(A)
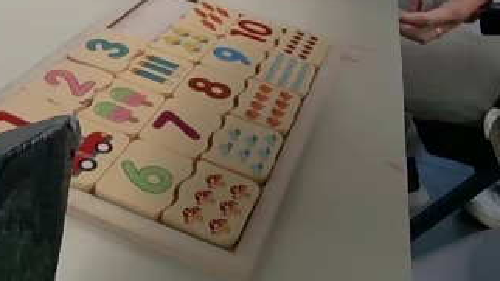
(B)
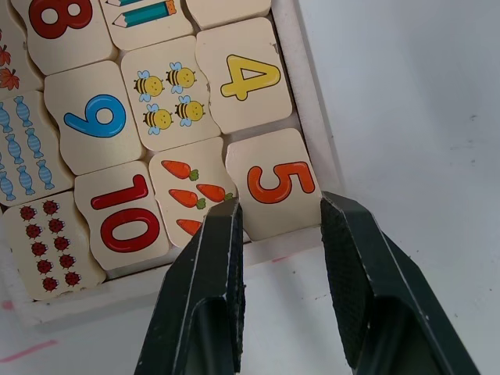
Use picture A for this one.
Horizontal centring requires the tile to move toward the right.
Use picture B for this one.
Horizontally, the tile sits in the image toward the left.
